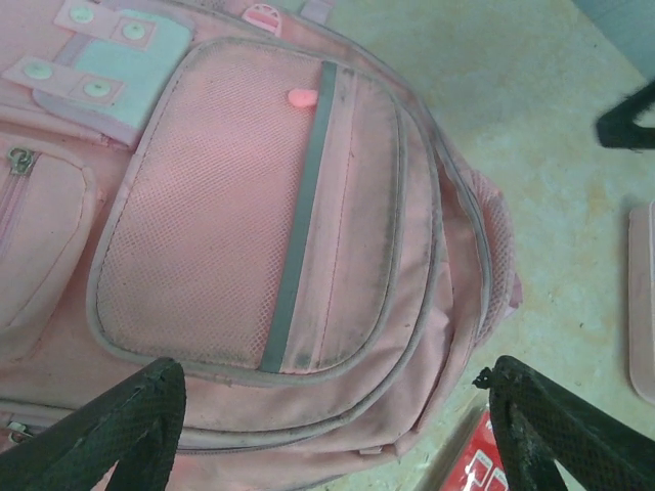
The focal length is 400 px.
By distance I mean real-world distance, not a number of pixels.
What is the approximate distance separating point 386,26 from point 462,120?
135 millimetres

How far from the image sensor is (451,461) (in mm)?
268

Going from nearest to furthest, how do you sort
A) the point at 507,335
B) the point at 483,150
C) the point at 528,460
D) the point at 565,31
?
1. the point at 528,460
2. the point at 507,335
3. the point at 483,150
4. the point at 565,31

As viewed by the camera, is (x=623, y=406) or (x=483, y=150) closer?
(x=623, y=406)

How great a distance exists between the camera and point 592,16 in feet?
1.837

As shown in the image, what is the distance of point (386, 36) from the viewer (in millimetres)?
429

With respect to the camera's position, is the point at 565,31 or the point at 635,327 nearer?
the point at 635,327

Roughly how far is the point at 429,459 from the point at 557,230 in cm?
25.1

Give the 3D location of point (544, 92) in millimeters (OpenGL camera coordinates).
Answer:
(260, 180, -469)

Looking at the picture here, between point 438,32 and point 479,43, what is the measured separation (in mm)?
54

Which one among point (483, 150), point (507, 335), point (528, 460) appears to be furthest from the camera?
point (483, 150)

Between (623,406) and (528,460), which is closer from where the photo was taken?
(528,460)

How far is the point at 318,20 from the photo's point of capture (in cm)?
40.2

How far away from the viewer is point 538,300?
344 millimetres

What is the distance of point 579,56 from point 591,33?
2.59 inches

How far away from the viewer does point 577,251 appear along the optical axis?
0.381 metres

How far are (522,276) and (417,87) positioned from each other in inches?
8.44

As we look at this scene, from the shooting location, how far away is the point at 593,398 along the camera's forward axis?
322mm

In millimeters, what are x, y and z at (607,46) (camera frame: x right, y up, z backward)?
(392, 275, -550)

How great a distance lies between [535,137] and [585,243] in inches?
4.98

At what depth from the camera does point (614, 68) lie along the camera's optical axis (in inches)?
21.02

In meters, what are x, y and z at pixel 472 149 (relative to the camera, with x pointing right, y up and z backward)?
(0.147, 0.095, -0.398)

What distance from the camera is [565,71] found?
49.8 centimetres
